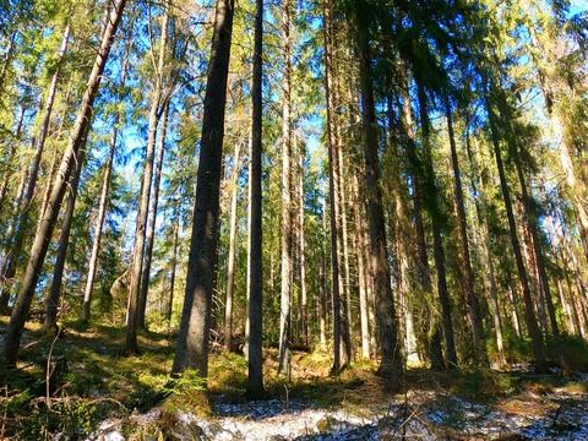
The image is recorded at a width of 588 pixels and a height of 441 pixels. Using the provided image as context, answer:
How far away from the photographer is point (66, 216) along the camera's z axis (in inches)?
570

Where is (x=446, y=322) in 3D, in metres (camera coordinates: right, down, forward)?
(4.08, 2.73, 11.76)

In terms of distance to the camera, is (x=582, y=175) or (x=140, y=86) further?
(x=140, y=86)

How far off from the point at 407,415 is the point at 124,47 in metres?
13.0

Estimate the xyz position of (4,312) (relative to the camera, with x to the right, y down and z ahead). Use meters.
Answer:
(-10.22, 3.27, 16.09)

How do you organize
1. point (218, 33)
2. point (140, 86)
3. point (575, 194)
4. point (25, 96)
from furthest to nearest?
point (25, 96)
point (140, 86)
point (575, 194)
point (218, 33)

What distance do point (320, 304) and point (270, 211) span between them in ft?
35.8

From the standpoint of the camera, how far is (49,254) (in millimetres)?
24776

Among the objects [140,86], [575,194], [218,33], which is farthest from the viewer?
[140,86]

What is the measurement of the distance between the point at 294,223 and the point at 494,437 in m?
12.4

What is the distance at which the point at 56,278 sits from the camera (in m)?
14.0

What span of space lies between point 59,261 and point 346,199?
10.9 m

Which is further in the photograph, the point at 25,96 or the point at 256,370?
the point at 25,96

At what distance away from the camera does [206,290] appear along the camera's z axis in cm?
672

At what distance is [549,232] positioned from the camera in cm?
3129

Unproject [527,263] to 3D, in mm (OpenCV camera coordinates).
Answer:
(15984, 2977, 29947)

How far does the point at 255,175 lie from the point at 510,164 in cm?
1098

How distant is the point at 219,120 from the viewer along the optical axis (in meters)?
7.39

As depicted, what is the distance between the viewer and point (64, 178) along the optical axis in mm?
7778

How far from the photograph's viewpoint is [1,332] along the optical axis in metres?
12.1

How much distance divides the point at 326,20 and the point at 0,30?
9032 mm

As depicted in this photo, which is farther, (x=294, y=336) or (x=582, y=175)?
(x=294, y=336)

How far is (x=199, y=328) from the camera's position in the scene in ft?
21.4
